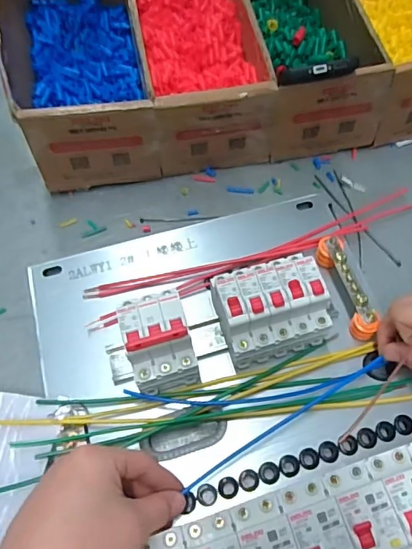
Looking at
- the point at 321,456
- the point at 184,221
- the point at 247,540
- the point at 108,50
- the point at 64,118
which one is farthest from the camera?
the point at 108,50

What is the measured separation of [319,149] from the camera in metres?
0.579

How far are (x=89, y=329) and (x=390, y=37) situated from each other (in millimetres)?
498

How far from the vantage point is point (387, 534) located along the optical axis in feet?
1.029

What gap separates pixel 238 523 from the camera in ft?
1.123

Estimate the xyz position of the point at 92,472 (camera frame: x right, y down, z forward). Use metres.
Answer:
(-0.072, 0.127, 0.313)

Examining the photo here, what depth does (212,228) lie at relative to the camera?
526mm

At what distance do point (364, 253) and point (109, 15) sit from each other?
47.6 centimetres

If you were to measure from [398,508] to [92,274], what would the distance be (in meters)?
0.347

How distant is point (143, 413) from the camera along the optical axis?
427mm

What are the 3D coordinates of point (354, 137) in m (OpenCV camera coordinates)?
(0.179, -0.165, 0.567)

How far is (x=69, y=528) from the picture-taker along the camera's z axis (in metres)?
0.289

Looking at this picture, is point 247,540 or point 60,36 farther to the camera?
point 60,36

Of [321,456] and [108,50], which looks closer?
[321,456]

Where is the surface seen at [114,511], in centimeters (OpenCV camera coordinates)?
(-5.6, 14.7, 30.2)

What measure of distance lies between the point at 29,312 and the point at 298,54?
44.8cm

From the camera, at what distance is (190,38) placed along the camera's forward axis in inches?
23.39

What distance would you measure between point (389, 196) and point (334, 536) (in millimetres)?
378

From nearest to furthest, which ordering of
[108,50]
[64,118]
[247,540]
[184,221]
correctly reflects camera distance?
[247,540]
[64,118]
[184,221]
[108,50]

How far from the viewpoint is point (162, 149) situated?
52.8 cm

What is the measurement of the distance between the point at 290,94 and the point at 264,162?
105 mm

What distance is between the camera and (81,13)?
0.672 metres
